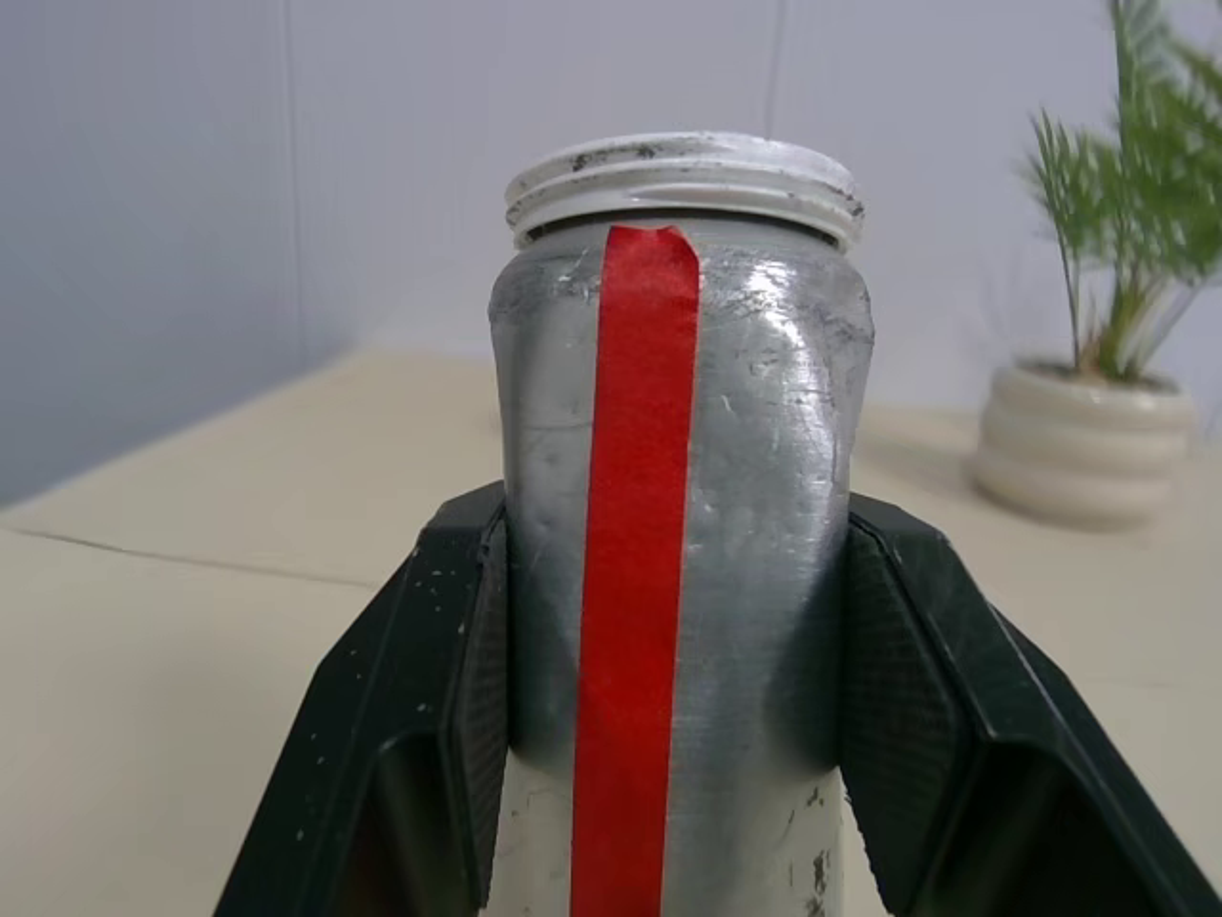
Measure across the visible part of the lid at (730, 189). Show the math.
Real size ≈ 3.9 cm
Opposite edges: (508, 187), (856, 191)
Size in pixels = √((856 − 508)² + (191 − 187)²) = 348 px
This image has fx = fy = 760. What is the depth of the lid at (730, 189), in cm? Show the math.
Distance from the camera = focal length × real size / size in pixels = 760 × 3.9 / 348 = 8.5 cm
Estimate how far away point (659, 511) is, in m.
0.073
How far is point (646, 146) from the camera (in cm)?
7.8
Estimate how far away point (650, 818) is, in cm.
7.4
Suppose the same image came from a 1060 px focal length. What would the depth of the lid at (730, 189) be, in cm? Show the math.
Distance from the camera = focal length × real size / size in pixels = 1060 × 3.9 / 348 = 11.9 cm
